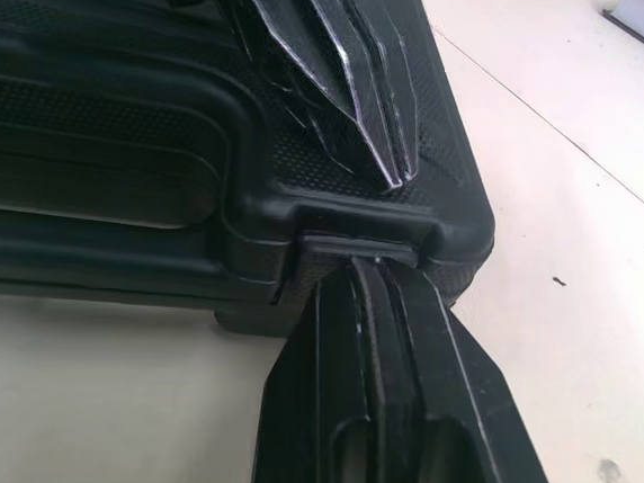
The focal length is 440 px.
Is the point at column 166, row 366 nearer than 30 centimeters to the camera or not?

yes

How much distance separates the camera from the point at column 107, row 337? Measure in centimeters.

12.1

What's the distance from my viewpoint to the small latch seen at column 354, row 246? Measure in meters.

0.098

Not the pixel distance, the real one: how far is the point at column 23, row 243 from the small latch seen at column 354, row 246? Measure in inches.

2.7

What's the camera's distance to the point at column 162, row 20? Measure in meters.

0.116

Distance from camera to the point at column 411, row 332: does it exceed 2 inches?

yes

